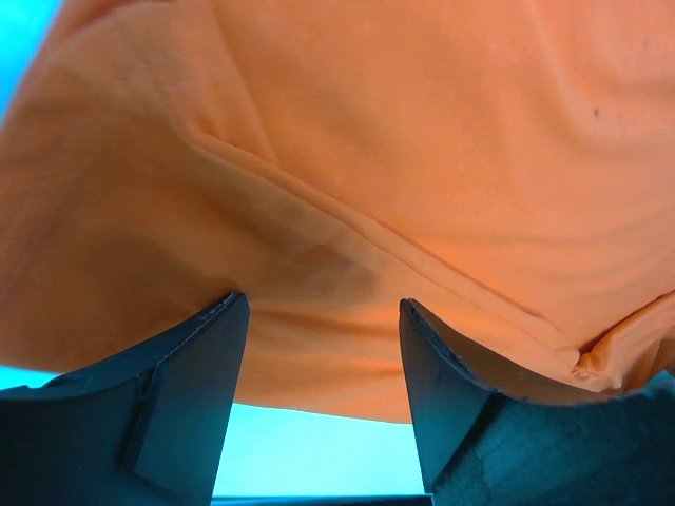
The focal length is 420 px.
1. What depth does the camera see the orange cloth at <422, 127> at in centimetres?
15.1
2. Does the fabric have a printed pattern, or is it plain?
Plain, with folds and creases
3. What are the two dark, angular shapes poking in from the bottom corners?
They look like the fingers of the gripper.
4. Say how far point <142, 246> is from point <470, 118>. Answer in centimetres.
12.7
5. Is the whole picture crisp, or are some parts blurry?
Some parts look soft and blurry, especially toward the upper left.
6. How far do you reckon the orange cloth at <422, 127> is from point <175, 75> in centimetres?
8.6
